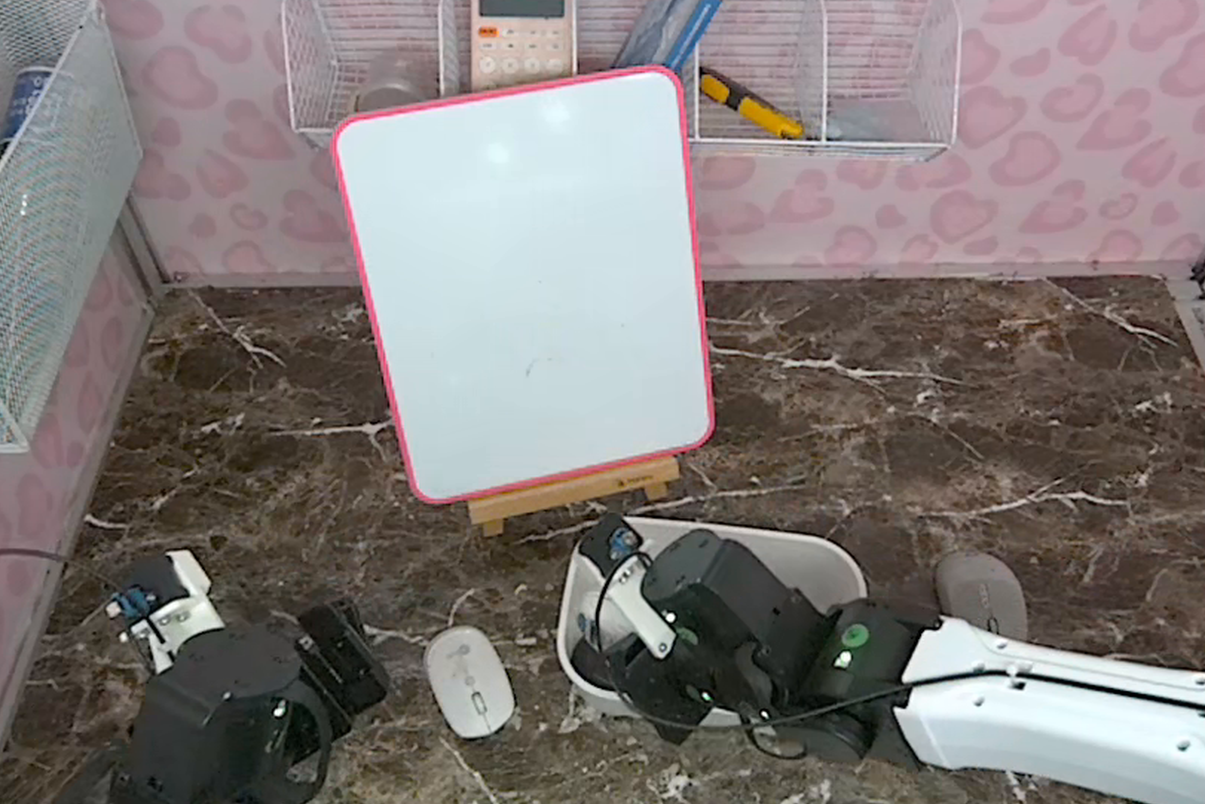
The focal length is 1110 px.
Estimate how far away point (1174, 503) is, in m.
1.04
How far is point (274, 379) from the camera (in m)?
1.15
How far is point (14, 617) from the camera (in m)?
1.01
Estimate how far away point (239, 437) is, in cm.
110.8
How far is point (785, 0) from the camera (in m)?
0.99
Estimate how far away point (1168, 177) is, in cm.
118.0
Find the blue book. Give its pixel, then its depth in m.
(679, 9), 0.892 m
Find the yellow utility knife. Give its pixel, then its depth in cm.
(757, 110), 99.5 cm
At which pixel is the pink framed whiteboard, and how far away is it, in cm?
(517, 341), 95.6 cm
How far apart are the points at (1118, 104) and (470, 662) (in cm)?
82.5
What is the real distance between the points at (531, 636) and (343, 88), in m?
0.52
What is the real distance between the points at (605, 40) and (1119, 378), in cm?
62.2
